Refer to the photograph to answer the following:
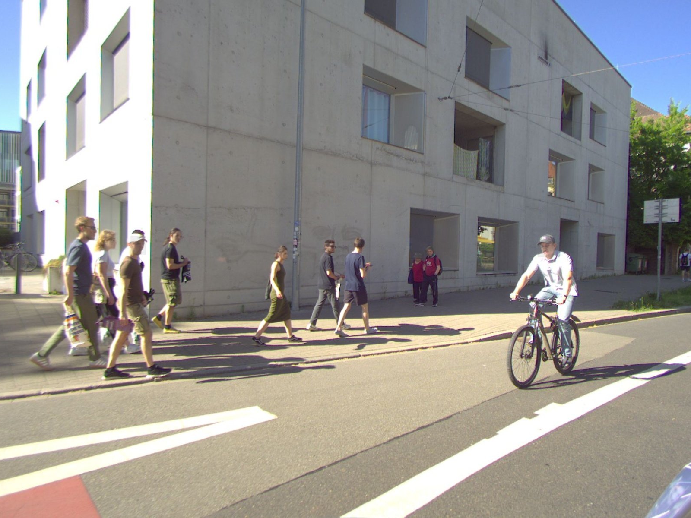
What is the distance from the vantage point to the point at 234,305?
9.41 m

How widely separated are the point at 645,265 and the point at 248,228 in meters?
29.8

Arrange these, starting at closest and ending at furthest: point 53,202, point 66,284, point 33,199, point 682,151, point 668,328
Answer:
point 66,284 → point 668,328 → point 53,202 → point 33,199 → point 682,151

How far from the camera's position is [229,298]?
30.5 ft

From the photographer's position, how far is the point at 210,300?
904 cm

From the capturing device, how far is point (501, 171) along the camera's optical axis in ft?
56.3

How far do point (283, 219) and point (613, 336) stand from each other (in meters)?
7.40

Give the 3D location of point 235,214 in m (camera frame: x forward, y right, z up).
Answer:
(9.36, -2.38, 0.93)

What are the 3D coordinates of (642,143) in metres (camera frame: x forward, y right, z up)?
(31.34, 22.12, 8.29)

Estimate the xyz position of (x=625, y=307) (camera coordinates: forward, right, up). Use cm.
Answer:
(1201, 796, -132)

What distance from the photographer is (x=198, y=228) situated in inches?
347

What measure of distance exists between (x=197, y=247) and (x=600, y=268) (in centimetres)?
2366

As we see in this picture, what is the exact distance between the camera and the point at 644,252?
29615 millimetres

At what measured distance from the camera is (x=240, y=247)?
9480 millimetres

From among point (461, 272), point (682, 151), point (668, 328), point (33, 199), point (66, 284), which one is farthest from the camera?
point (682, 151)

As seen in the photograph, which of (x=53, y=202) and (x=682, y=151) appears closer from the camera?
(x=53, y=202)

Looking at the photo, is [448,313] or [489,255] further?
[489,255]

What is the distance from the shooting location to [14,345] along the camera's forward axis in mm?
6448

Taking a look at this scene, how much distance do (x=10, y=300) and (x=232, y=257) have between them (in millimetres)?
4982

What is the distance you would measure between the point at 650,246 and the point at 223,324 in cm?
3406

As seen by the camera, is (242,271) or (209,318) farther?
(242,271)

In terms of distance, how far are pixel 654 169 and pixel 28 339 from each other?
3774cm

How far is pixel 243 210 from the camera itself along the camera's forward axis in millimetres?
9495
